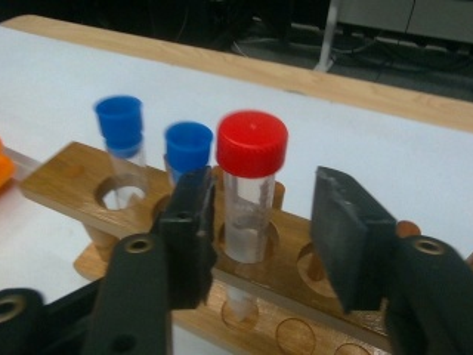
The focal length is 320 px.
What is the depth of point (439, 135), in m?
0.30
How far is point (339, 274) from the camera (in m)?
0.08
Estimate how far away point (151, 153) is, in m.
0.29
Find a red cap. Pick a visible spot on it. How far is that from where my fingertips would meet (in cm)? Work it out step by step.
Where the fingertips would meet: pixel (256, 195), depth ≈ 11.2 cm
Red cap: pixel (252, 133), depth ≈ 9.0 cm
Ahead = object depth - fingertip depth = 9.0 - 11.2 = -2.2 cm
Right of the fingertips ≈ -0.3 cm
Down from the fingertips ≈ -1.9 cm
Distance = sqrt(ahead^2 + right^2 + down^2) = sqrt((-2.2)^2 + (-0.3)^2 + (-1.9)^2) = 2.9 cm
